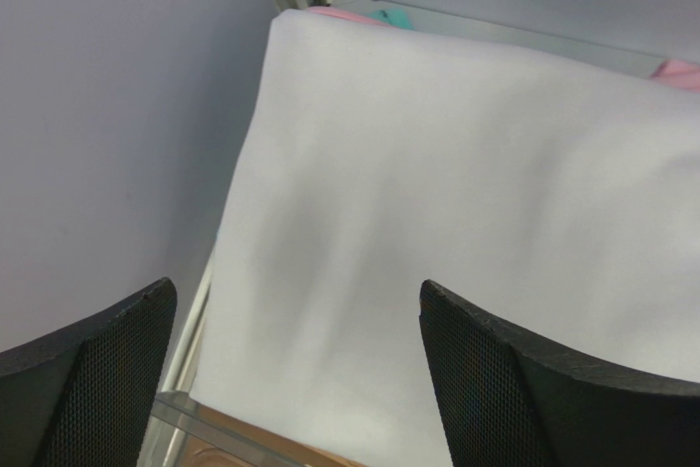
**Question:** Sideways distance, fingertips to the white cloth seen at [487, 167]?
**Answer:** right by 3.6 inches

**Question:** How far forward, along the gripper's axis, is the white cloth seen at [487, 167] from the tips of the jaws?
**Answer:** around 2.9 inches

